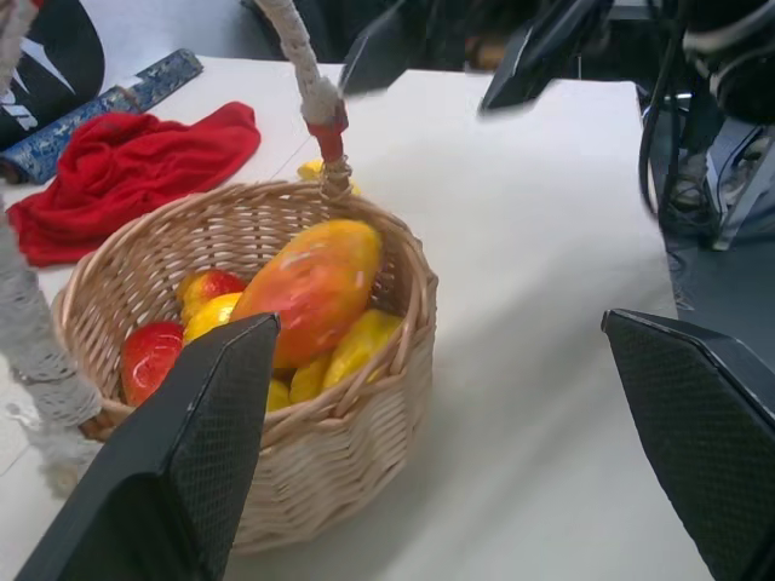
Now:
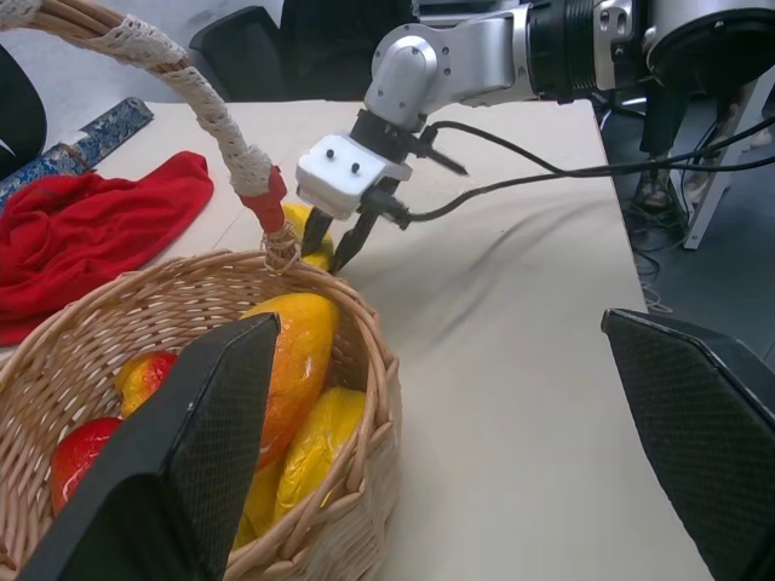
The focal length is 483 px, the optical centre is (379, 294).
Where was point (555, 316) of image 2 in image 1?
[579, 277]
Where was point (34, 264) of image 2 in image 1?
[96, 191]
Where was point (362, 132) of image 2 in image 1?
moved
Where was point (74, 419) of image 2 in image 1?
[138, 321]
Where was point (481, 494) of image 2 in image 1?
[497, 421]
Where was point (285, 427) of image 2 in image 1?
[333, 331]
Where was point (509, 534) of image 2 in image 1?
[519, 455]
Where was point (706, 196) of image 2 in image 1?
[741, 199]
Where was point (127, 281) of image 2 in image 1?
[195, 200]
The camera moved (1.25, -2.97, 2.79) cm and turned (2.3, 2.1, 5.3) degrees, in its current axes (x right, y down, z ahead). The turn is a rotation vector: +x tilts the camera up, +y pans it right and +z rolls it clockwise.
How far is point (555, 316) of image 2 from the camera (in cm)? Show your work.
Same point in image 1: (579, 277)
Lens distortion: small
Without the rotation = (579, 277) rotated by (-2.3, -2.1, -5.3) degrees = (557, 279)
Parallax in y = 279 - 316 = -37 px
Pixels from centre = 279 - 294 = -15 px
Depth = (focal length * move down - pixels from centre * move ahead) / parallax = (483 * (-2.97) - (-15) * 2.79) / (-37) = (-1434.51 - (-41.85)) / (-37) = -1392.66 / (-37) = 37.6 cm
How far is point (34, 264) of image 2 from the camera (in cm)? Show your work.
Same point in image 1: (96, 191)
Lens distortion: small
Without the rotation = (96, 191) rotated by (-2.3, -2.1, -5.3) degrees = (66, 237)
Parallax in x = 66 - 34 = 32 px
Pixels from centre = 66 - 379 = -313 px
Depth = (focal length * move right - pixels from centre * move ahead) / parallax = (483 * 1.25 - (-313) * 2.79) / 32 = (603.75 - (-873.27)) / 32 = 1477.02 / 32 = 46.2 cm
